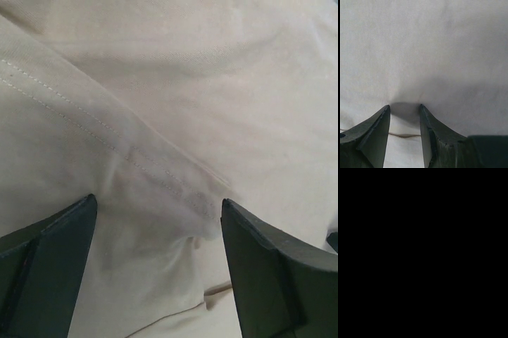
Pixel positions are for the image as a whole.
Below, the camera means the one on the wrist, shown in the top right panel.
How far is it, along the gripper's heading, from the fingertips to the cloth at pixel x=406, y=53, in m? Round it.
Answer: Around 0.03 m forward.
